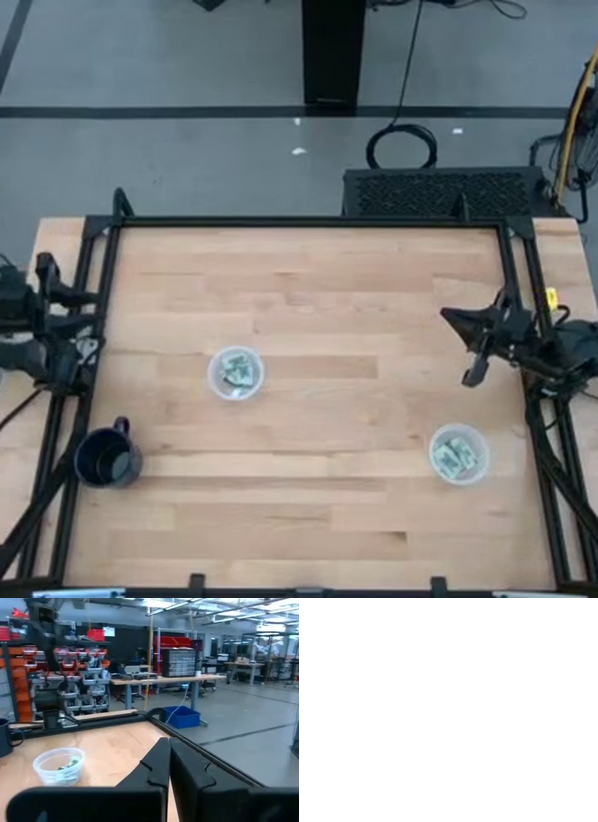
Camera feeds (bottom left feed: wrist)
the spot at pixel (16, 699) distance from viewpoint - 239.0 centimeters
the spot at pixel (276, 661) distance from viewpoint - 567.2 centimeters
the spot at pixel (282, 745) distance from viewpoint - 258.6 centimeters
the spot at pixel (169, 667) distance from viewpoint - 281.8 centimeters
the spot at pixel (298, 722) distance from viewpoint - 245.4 centimeters
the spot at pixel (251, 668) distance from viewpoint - 598.3 centimeters
